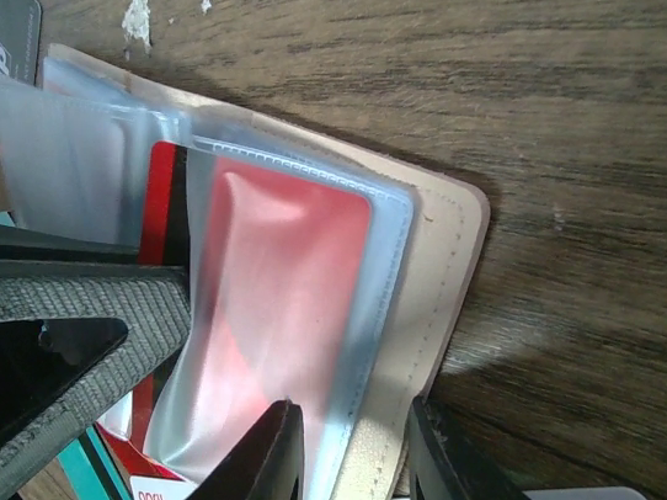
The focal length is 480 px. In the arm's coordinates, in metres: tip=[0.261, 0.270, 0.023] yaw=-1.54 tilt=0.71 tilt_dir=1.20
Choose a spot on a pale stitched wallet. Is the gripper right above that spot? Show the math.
Pale stitched wallet: pixel (449, 228)
Where the gripper would land: (367, 420)
Offset right in the image ≈ 0.015 m
Offset up in the image ≈ 0.041 m
Image right, in the arm's axes = (cos(yaw), sin(yaw)) = (cos(-1.54), sin(-1.54)) = (0.031, -1.000)
Image up, in the arm's axes = (-sin(yaw), cos(yaw)) = (1.000, 0.031)
Move = offset right × image right + offset up × image up = 0.015 × (0.031, -1.000) + 0.041 × (1.000, 0.031) = (0.041, -0.014) m
Target = tip + move = (0.261, 0.270) + (0.041, -0.014) = (0.302, 0.256) m
Length of the move = √(0.041² + (-0.014)²) = 0.043 m
Lined up (within 0.02 m)? 0.043 ≥ 0.02, so no
